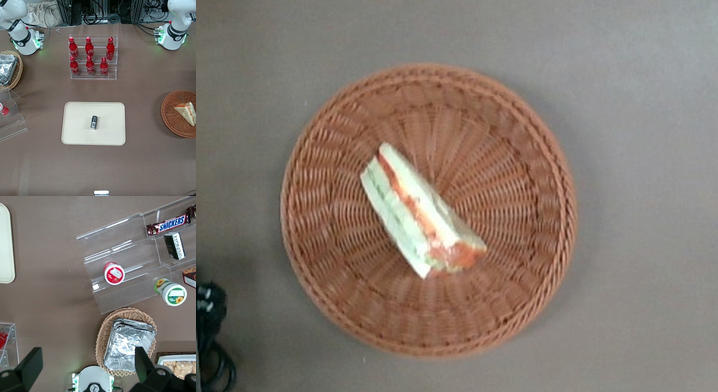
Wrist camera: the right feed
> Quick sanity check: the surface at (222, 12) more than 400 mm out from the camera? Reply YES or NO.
YES
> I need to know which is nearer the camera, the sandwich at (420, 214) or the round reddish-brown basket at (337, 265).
the sandwich
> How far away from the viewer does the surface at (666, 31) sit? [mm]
572 mm
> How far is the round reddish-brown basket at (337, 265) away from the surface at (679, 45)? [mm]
422 mm
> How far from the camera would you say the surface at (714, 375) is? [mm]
612 mm
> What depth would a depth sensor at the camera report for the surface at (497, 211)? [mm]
599 mm
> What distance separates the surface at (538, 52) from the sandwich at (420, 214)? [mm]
211 mm
